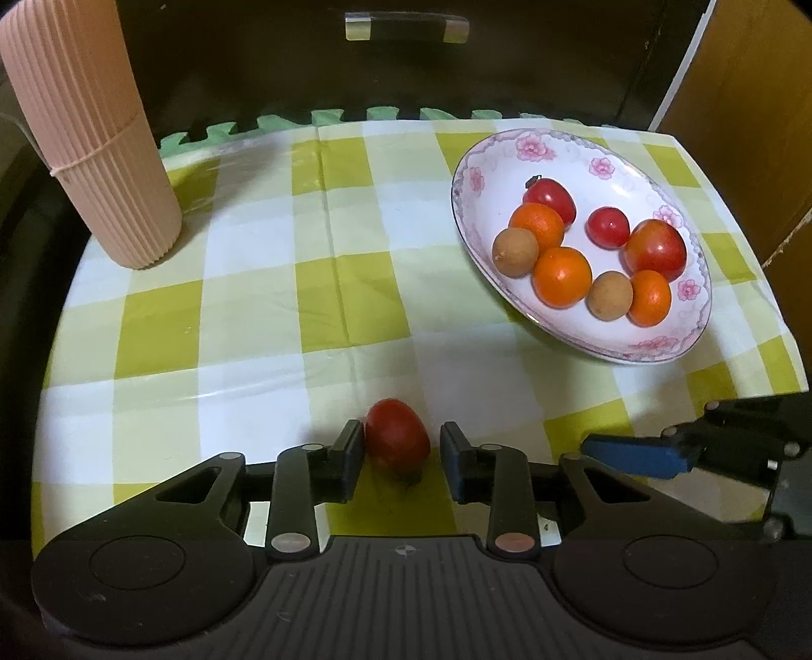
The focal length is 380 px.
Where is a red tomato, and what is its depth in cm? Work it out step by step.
Pixel: (395, 439)
Edge pixels: (369, 411), (424, 466)
Size in pixels = sqrt((424 - 369)^2 + (466 - 411)^2) = 78 px
Real size: about 3.2 cm
Depth = focal length * real size / size in pixels = 380 * 3.2 / 78 = 15.6 cm
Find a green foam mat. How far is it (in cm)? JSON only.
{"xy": [325, 119], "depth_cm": 26.6}
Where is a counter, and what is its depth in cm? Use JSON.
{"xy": [305, 284], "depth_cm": 20.2}
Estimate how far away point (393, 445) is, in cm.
14.4
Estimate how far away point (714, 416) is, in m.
0.127
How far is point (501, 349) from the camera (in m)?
0.197
